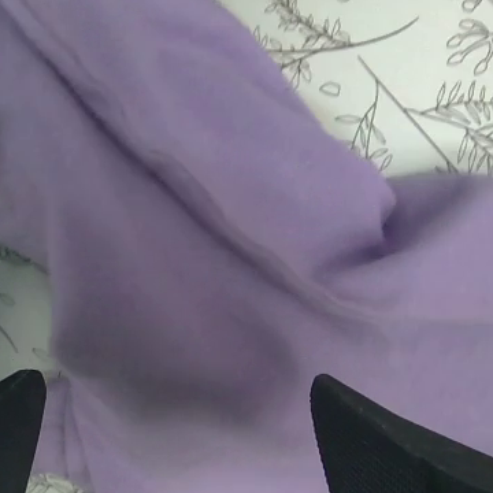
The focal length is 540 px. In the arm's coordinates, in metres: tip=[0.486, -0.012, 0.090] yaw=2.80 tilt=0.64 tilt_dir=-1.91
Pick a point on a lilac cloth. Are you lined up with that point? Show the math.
Lilac cloth: at (117, 130)
Going straight down, the gripper lands at: (175, 337)
Offset right in the image ~ -0.019 m
Offset up in the image ~ 0.071 m
Image right, in the arm's axes = (cos(yaw), sin(yaw)) = (cos(2.80), sin(2.80)) = (-0.942, 0.335)
Image up, in the arm's axes = (-sin(yaw), cos(yaw)) = (-0.335, -0.942)
Move = offset right * image right + offset up * image up = -0.019 * (-0.942, 0.335) + 0.071 * (-0.335, -0.942) = (-0.006, -0.073) m
Goal = tip + move = (0.486, -0.012) + (-0.006, -0.073) = (0.480, -0.085) m
Distance to move = sqrt((-0.006)**2 + (-0.073)**2) = 0.073 m
Lined up (within 0.02 m)? 0.073 >= 0.02, so no
